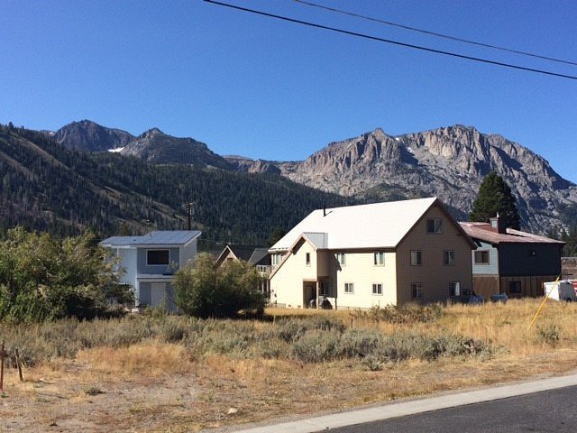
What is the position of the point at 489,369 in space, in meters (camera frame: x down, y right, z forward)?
(3.83, 5.05, 15.36)

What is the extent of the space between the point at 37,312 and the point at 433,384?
20754mm

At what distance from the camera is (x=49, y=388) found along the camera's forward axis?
13.2m

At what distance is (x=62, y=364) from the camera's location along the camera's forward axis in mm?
16188

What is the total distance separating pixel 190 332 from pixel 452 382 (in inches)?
472

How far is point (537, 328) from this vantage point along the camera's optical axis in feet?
76.6

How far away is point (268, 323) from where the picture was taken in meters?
31.2

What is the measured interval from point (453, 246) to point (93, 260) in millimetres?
31026

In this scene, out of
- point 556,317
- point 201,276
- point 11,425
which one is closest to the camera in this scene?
point 11,425

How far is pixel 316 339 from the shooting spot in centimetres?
1966

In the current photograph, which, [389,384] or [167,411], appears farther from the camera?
[389,384]

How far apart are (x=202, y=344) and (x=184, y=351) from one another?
1781 millimetres

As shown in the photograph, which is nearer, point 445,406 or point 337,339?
point 445,406

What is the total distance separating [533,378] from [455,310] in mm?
25103

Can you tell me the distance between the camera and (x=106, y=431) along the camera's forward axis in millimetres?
9570

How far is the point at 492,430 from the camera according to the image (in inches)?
352

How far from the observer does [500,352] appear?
18.5m

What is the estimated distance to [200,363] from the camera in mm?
16891

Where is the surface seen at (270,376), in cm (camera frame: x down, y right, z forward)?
(395, -46, 1512)

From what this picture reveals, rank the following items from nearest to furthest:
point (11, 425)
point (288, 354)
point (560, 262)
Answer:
point (11, 425) → point (288, 354) → point (560, 262)

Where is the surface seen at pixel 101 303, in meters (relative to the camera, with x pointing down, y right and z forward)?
(4.40, -9.47, 30.98)

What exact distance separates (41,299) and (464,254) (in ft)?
114

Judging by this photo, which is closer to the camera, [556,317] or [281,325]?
[281,325]
